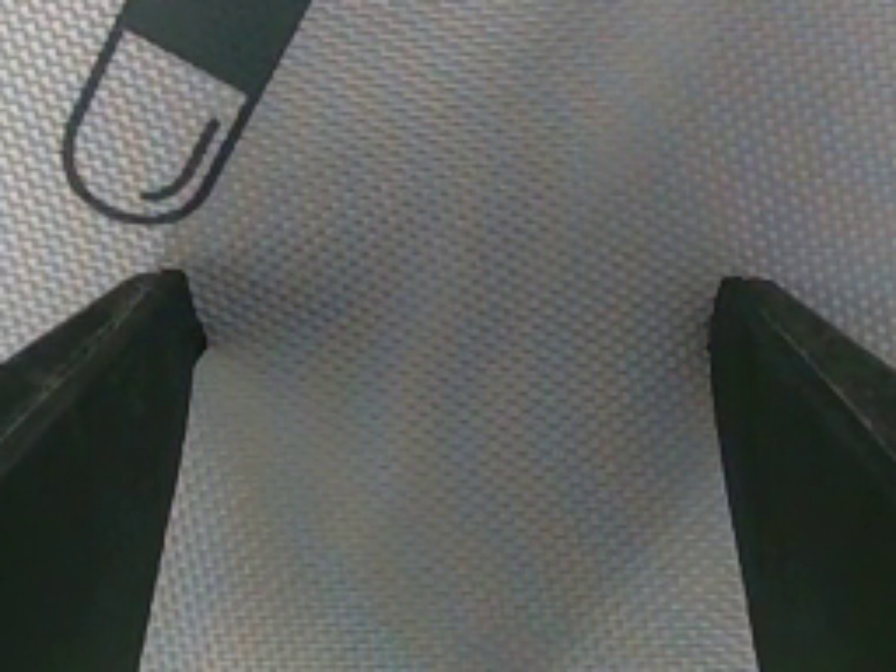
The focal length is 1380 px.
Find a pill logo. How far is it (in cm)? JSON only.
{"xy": [218, 1], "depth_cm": 14.7}
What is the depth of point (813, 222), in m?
0.154
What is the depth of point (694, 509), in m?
0.159
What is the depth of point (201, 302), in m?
0.152
